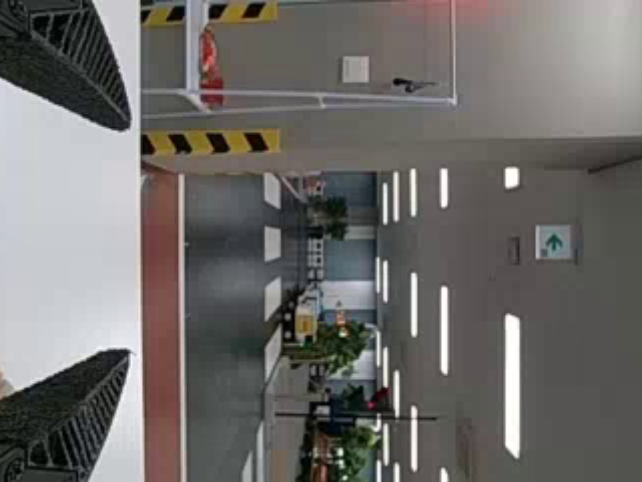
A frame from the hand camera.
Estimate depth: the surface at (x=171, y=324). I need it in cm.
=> 283 centimeters
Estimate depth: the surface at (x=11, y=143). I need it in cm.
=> 37 centimeters
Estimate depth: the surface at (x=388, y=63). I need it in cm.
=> 205 centimeters
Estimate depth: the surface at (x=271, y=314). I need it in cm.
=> 747 centimeters
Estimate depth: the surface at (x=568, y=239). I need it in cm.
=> 292 centimeters
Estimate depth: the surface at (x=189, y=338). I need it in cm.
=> 320 centimeters
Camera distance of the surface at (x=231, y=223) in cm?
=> 460 centimeters
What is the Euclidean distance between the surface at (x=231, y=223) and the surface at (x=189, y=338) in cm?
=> 167 centimeters
